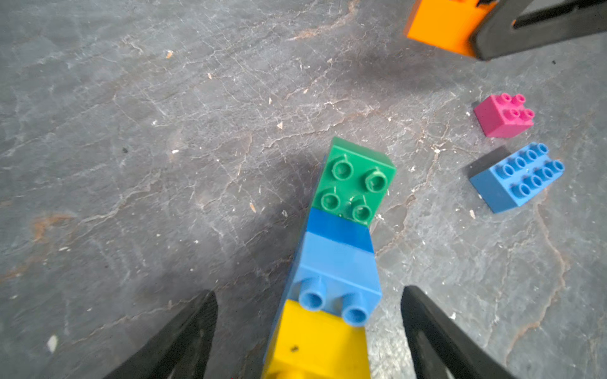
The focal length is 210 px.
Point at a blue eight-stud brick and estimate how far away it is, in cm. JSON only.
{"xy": [518, 177], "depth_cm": 16.2}
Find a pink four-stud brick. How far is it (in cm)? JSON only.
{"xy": [504, 114], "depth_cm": 18.7}
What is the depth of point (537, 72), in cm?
25.8
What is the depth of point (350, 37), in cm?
22.5
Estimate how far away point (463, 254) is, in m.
0.152
